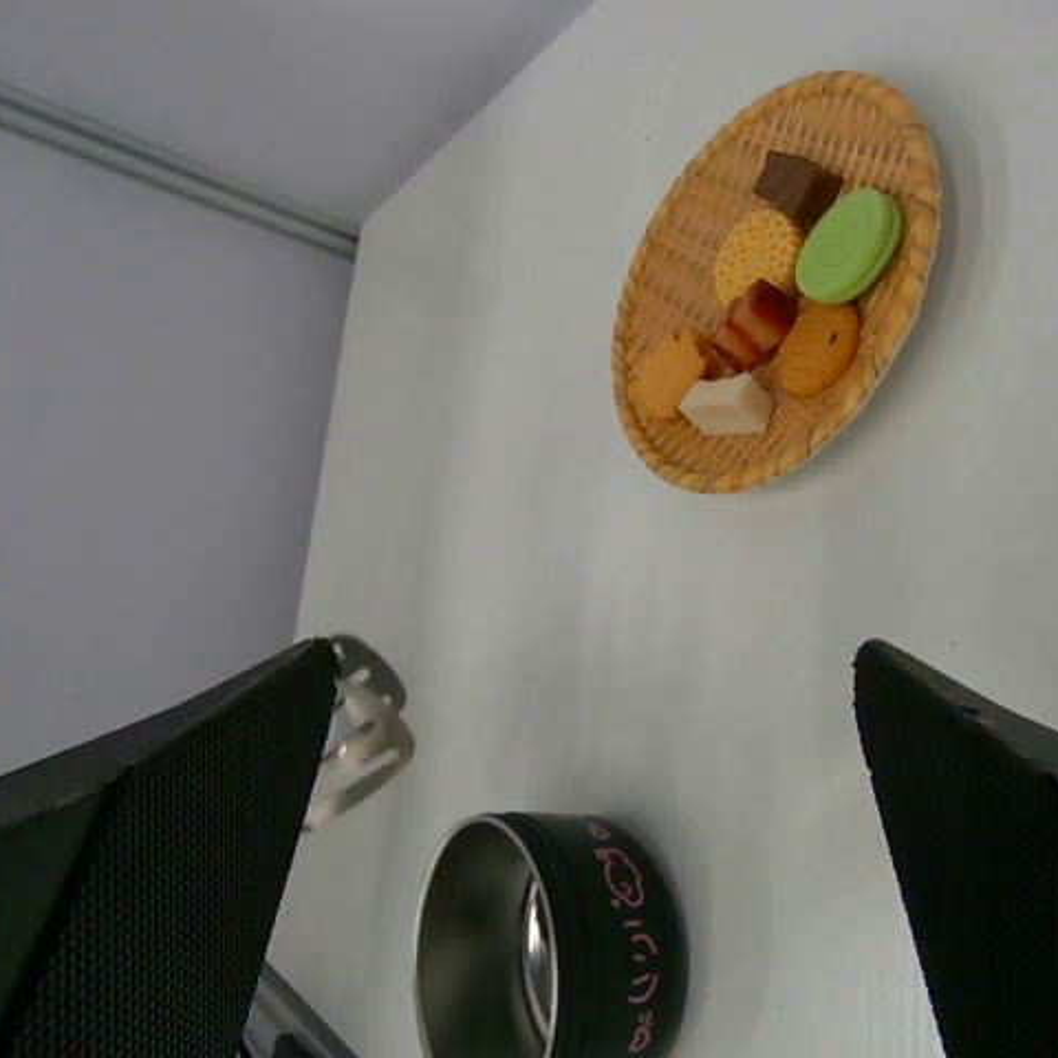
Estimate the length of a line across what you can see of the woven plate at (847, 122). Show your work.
Physical size ≈ 17.6 cm
Edges: (654, 472), (897, 94)
Apparent size = √((897 − 654)² + (472 − 94)²) = 449 px
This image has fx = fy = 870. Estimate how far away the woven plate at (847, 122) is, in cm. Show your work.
Depth = focal length × physical size ÷ apparent size = 870 × 17.6 ÷ 449 = 34.1 cm
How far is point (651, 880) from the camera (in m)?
0.359
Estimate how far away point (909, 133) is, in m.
0.311
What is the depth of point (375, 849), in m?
0.595
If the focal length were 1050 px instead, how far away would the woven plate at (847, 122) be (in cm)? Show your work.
Depth = focal length × physical size ÷ apparent size = 1050 × 17.6 ÷ 449 = 41.2 cm
